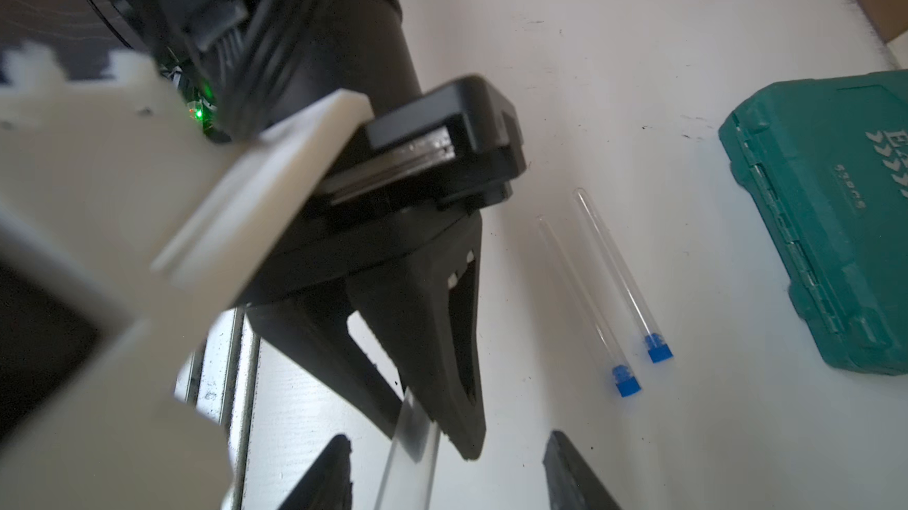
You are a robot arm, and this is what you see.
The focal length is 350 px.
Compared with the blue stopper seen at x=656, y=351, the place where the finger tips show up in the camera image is lower.
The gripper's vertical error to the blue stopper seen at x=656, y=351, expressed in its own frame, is 104 mm down.
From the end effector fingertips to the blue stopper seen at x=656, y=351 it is 260 mm.
